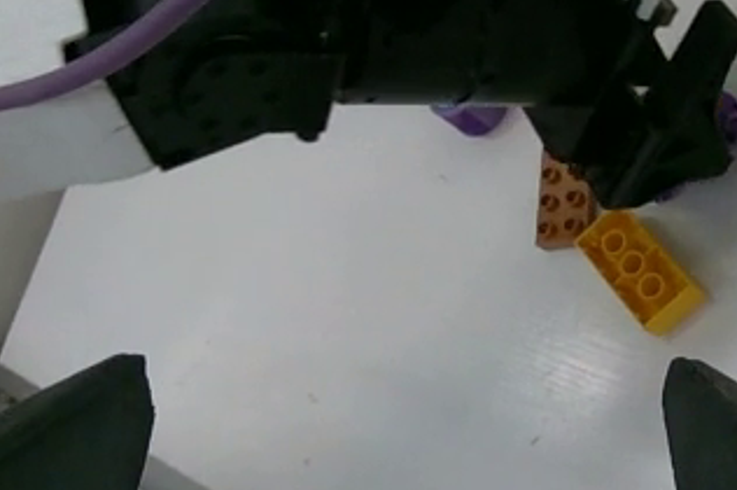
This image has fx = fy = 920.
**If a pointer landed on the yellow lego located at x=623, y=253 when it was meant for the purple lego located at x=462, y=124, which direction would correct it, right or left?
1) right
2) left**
2)

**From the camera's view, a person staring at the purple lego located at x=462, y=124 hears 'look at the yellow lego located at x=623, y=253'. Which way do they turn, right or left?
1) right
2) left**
1)

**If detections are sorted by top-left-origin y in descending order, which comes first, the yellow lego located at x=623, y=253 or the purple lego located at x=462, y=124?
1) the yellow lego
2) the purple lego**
1)

